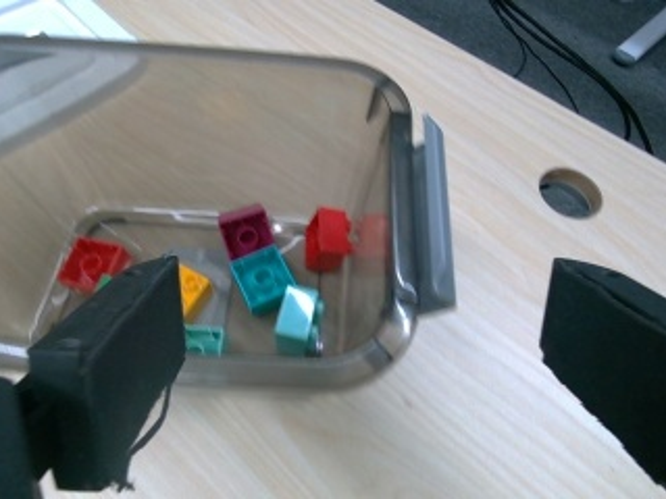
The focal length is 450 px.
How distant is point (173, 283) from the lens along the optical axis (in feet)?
0.286

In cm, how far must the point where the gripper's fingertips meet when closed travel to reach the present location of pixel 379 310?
6.4

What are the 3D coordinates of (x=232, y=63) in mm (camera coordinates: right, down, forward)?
(-52, -95, 229)

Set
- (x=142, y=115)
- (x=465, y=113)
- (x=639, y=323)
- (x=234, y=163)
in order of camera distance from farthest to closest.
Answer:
(x=465, y=113), (x=234, y=163), (x=142, y=115), (x=639, y=323)

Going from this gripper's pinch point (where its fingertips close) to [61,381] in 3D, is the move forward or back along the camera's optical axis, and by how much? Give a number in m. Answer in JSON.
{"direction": "back", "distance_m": 0.053}

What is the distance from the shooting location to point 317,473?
25.5 centimetres

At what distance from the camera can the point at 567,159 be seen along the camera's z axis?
382 mm

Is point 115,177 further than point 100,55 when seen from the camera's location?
Yes

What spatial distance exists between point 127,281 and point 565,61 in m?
1.683

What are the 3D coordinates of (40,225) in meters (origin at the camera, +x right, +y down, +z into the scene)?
(-0.199, -0.016, 0.301)

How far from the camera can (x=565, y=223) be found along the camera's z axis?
350 millimetres

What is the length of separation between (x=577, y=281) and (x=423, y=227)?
101 mm

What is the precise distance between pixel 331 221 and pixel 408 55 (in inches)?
9.24

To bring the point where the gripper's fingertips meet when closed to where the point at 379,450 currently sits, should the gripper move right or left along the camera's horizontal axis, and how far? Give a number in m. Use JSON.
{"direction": "right", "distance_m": 0.021}

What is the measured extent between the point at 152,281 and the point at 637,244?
37.3cm

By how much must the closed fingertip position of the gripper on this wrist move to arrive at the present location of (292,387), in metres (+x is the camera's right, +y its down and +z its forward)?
(-0.020, 0.040, 0.040)

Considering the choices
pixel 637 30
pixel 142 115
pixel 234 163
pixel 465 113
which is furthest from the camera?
pixel 637 30

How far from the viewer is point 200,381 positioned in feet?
0.499

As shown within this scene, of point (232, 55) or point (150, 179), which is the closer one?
point (232, 55)

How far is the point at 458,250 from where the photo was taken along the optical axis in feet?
1.091

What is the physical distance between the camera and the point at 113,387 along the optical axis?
66 millimetres

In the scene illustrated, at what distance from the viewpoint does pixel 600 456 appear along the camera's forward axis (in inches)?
10.60

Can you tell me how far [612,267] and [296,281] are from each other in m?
0.231

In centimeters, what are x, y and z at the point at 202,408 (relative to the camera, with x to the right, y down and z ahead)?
(-7.8, 9.5, 26.8)

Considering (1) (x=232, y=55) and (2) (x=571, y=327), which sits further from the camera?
(1) (x=232, y=55)

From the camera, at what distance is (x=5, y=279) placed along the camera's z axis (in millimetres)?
291

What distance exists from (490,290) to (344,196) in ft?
0.399
